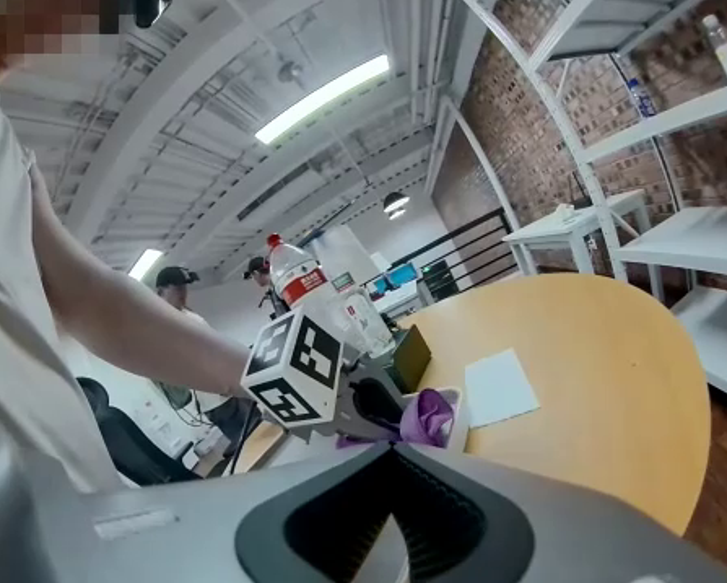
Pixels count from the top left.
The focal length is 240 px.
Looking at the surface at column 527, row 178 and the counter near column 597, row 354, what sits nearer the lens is the counter near column 597, row 354.
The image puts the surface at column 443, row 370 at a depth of 41.5 cm.
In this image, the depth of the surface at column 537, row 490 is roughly 4.8 cm.
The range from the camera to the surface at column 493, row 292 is 66.3 cm.
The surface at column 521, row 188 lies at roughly 232.2 cm from the camera.
